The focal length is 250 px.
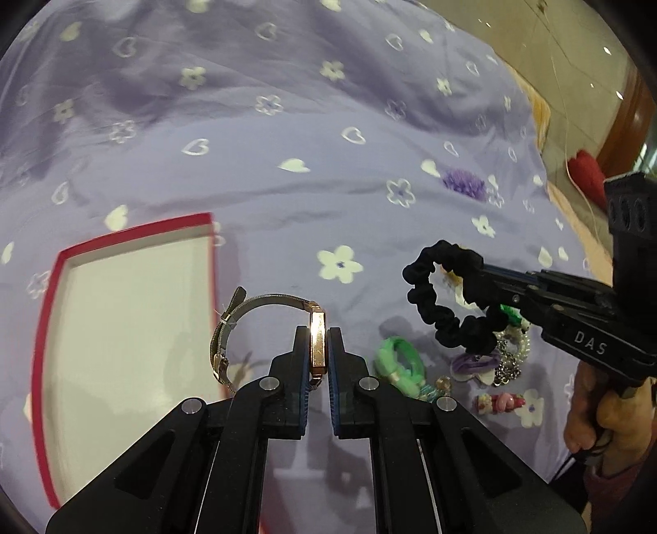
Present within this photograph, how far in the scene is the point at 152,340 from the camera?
178 mm

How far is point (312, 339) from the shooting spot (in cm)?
10.8

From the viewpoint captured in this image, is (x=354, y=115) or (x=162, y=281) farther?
(x=354, y=115)

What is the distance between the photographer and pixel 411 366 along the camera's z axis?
183 millimetres

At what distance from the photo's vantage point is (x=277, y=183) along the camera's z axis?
11.37 inches

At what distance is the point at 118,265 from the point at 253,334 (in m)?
0.176

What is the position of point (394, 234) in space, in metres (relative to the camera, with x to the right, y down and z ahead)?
(0.088, -0.041, 0.276)

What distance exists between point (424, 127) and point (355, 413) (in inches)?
21.45

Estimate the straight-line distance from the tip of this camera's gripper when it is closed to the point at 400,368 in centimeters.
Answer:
8.7

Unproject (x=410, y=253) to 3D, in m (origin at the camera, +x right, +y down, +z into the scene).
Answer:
(0.102, -0.018, 0.264)

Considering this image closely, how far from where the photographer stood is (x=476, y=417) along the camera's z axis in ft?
0.529

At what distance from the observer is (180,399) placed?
0.154m

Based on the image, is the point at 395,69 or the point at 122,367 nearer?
the point at 122,367

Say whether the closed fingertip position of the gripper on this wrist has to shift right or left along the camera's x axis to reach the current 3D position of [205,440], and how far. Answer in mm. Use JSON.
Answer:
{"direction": "left", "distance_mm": 34}

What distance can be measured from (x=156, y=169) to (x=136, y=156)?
0.054 meters

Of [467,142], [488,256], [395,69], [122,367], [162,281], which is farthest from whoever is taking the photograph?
[467,142]

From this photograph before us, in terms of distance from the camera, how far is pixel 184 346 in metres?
0.180

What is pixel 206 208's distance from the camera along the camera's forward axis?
264 millimetres

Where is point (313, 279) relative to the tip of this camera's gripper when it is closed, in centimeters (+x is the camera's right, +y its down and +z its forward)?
(-0.3, -2.6, 10.0)

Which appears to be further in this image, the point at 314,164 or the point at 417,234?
the point at 314,164

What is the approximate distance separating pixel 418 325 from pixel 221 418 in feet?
0.636

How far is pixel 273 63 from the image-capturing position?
32.6 centimetres

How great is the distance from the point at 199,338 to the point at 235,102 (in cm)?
36.0

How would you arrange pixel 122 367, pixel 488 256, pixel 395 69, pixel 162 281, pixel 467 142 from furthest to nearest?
pixel 467 142 → pixel 395 69 → pixel 488 256 → pixel 162 281 → pixel 122 367

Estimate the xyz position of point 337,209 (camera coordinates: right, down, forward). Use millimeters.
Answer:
(23, -69, 282)

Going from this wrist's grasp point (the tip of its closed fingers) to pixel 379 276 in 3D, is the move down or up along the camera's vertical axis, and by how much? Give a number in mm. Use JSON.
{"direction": "up", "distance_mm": 29}

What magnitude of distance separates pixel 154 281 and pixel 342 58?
468 millimetres
